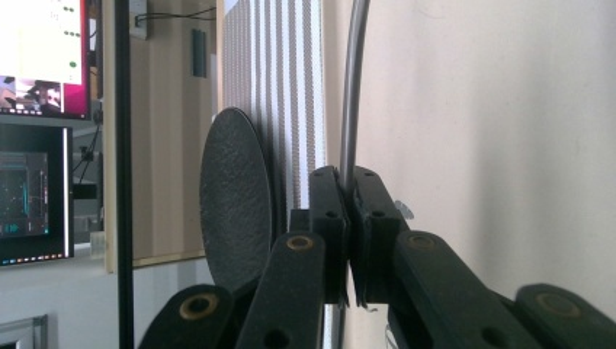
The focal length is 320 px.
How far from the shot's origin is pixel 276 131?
287 mm

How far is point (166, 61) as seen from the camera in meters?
1.338

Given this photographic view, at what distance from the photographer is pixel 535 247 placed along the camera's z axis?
0.385ft

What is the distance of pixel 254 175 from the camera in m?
0.302

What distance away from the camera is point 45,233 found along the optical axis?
1397mm

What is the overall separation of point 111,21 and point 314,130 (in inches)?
45.34

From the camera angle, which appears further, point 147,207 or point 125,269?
point 147,207

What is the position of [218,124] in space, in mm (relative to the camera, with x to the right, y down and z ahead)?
(-102, -56, 357)

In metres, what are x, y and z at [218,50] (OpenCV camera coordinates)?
(-0.138, -0.190, 0.482)

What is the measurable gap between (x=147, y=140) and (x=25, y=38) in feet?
2.204

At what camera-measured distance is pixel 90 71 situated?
1450 millimetres

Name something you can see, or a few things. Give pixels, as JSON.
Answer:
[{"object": "handle", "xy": [352, 93]}]

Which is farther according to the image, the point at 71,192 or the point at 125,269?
the point at 71,192

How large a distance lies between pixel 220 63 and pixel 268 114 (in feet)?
0.714

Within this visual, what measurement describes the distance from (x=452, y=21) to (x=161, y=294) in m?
1.420

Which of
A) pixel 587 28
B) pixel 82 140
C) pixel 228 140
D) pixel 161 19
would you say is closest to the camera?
pixel 587 28

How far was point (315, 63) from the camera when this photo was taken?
9.31 inches

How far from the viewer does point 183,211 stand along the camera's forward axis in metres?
1.375
